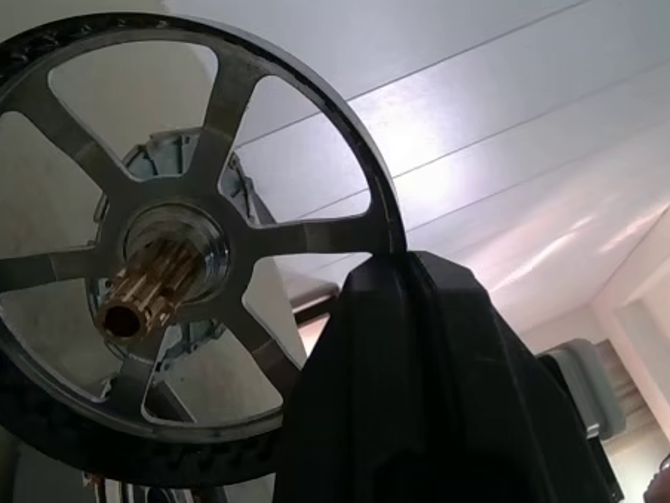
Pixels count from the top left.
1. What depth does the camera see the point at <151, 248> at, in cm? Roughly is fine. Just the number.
10
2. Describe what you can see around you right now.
A large dark spoked wheel with a toothed rim fills the left side, with a brassy splined shaft sticking out of its hub and a grey metal part behind it. A black, angular object rises from the bottom of the view. Above and to the right are pale panels with light shining off them, and a grey rounded object sits near the right edge.
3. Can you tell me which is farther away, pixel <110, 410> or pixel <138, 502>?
pixel <138, 502>
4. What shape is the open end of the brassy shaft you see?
Round
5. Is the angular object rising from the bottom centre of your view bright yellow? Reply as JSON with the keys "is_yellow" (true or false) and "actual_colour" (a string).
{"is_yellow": false, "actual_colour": "black"}
